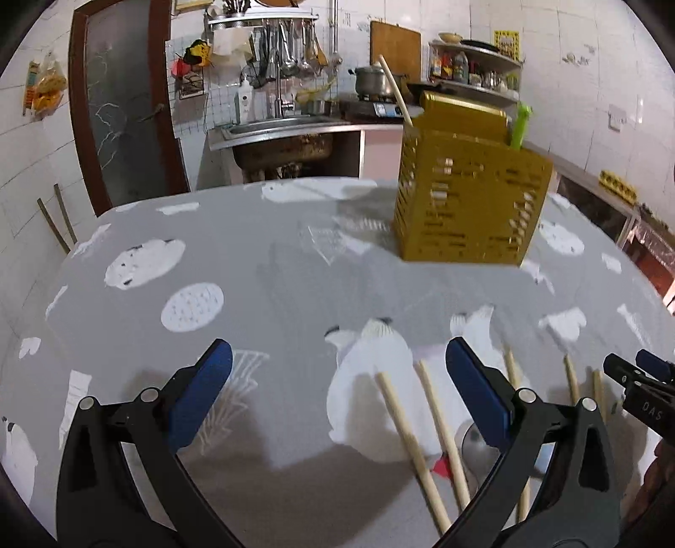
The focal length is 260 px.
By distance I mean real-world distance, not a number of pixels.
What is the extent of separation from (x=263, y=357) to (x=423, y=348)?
0.11 meters

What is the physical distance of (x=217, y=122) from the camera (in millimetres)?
1154

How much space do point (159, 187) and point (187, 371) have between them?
1.59 m

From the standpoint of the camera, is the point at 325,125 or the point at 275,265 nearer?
the point at 275,265

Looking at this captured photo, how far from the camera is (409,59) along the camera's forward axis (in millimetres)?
1339

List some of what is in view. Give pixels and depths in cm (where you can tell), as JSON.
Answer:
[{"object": "yellow slotted utensil holder", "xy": [468, 198], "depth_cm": 21.1}, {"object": "green-handled utensil", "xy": [519, 127], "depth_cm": 21.3}, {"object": "metal spoon", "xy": [475, 439], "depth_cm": 11.8}, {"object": "wooden chopstick", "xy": [396, 90], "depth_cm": 21.8}, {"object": "sink", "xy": [287, 127]}, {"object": "brown door", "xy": [122, 106]}]

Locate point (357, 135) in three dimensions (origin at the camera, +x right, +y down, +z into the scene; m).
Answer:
(0.086, -0.572, 1.018)

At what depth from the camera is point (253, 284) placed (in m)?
0.23

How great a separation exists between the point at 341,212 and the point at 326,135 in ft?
2.80

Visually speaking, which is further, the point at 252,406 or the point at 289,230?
the point at 289,230

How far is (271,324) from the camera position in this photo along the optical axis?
0.632 ft

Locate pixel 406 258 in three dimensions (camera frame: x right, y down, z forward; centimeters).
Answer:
(6.9, -1.0, 25.4)

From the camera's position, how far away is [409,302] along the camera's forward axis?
212 millimetres

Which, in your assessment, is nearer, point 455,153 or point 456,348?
point 456,348

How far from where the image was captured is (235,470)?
0.11 meters

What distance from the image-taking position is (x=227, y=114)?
1157 mm

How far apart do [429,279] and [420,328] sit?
6.1 centimetres

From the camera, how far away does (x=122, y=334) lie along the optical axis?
0.555 ft
